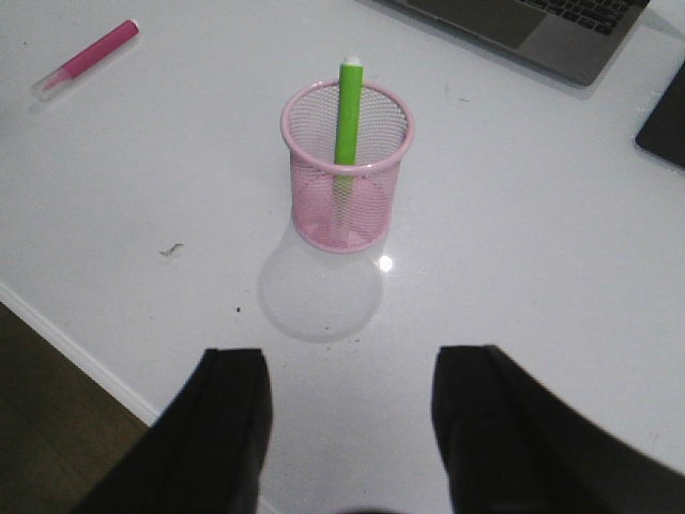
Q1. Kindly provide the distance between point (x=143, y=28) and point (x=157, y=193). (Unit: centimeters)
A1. Just about 23.0cm.

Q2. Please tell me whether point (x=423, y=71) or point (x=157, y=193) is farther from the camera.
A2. My answer is point (x=423, y=71).

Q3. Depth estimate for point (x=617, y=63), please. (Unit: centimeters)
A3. The depth is 56.2cm.

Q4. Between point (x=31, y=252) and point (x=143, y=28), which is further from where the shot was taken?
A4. The farther one is point (x=143, y=28).

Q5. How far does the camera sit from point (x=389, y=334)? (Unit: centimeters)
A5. Looks like 37.3cm.

